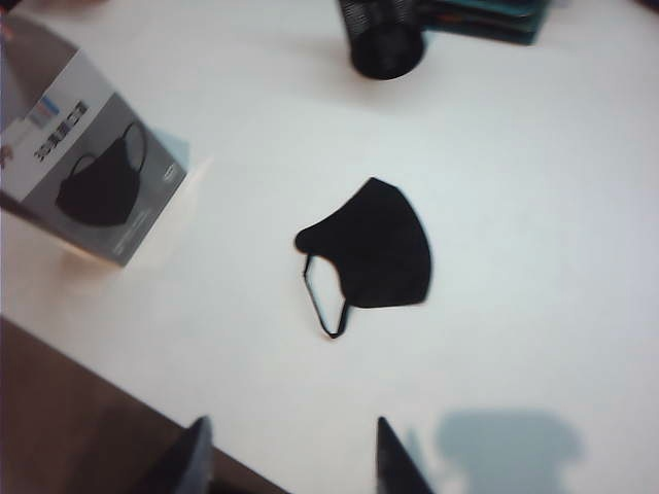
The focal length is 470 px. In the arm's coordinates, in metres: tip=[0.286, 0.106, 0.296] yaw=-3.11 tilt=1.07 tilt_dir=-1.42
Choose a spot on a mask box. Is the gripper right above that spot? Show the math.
Mask box: pixel (88, 174)
Going straight down, the gripper lands at: (407, 483)
Offset right in the picture ≈ -0.245 m
Offset up in the picture ≈ 0.225 m
Picture right, in the arm's axes = (cos(yaw), sin(yaw)) = (cos(-3.11), sin(-3.11)) = (-1.000, -0.032)
Picture up, in the arm's axes = (-sin(yaw), cos(yaw)) = (0.032, -1.000)
Move = offset right × picture right + offset up × picture up = -0.245 × (-1.000, -0.032) + 0.225 × (0.032, -1.000) = (0.252, -0.217) m
Goal = tip + move = (0.286, 0.106) + (0.252, -0.217) = (0.538, -0.111) m
Distance to move = √(0.252² + (-0.217)²) = 0.333 m
Lined up (within 0.02 m)? 0.333 ≥ 0.02, so no
